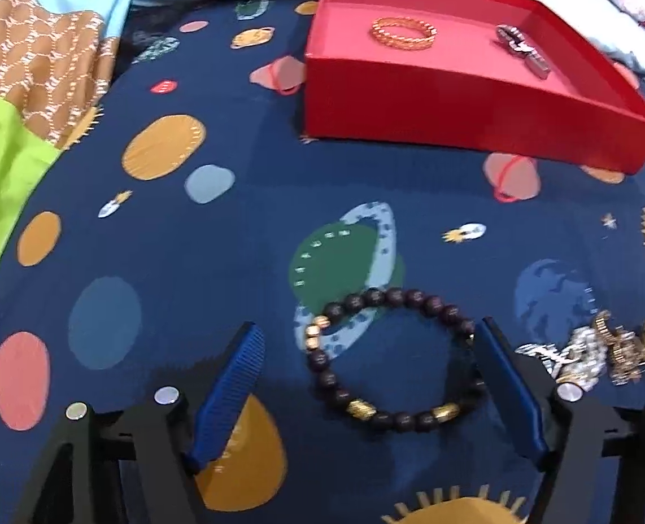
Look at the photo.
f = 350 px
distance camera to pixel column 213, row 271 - 142 mm
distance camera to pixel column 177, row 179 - 167 mm
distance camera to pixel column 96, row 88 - 253 mm
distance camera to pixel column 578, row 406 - 59 mm
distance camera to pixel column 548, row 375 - 75 mm
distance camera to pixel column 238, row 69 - 222 mm
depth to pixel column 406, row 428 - 110 mm
